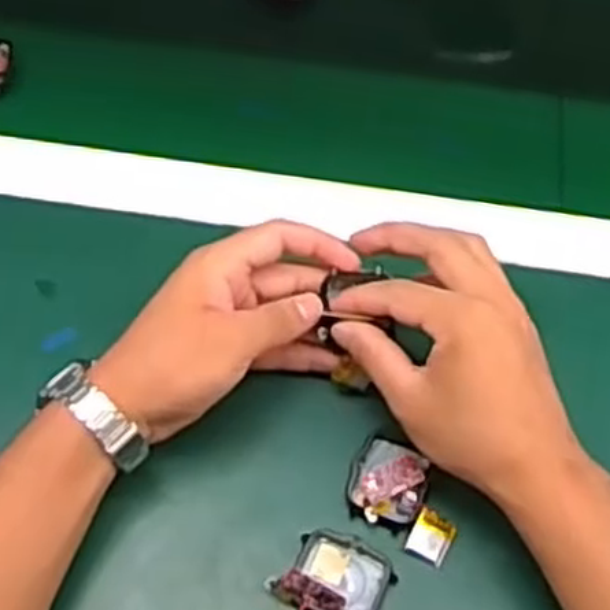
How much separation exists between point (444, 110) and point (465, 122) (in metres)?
0.016

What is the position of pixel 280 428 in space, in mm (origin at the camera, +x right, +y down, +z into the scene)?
(-13, 63, 516)

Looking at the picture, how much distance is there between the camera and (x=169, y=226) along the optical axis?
0.580 metres

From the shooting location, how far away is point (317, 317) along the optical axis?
1.608 ft

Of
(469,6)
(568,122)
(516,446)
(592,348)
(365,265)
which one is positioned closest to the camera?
(516,446)

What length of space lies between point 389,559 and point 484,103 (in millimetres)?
307

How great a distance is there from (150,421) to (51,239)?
15.2 centimetres

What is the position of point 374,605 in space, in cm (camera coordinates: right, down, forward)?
(3.3, 13.9, 46.7)

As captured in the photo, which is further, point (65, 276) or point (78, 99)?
point (78, 99)

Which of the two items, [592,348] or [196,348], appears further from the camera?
[592,348]

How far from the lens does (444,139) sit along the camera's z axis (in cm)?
62.6

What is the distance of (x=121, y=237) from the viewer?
57.0cm

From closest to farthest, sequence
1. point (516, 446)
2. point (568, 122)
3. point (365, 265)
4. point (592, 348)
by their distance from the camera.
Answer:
1. point (516, 446)
2. point (365, 265)
3. point (592, 348)
4. point (568, 122)

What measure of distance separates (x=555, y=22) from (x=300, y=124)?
732mm

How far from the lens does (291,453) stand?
0.509 metres

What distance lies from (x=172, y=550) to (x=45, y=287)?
6.49 inches

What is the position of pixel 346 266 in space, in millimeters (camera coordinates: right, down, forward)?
(20, -19, 487)

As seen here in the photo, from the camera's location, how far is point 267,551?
48.4 centimetres

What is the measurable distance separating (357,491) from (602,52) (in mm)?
934

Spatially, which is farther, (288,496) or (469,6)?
(469,6)

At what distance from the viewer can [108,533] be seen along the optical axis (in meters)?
0.480

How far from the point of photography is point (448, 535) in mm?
480

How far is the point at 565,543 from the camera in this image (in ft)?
1.390
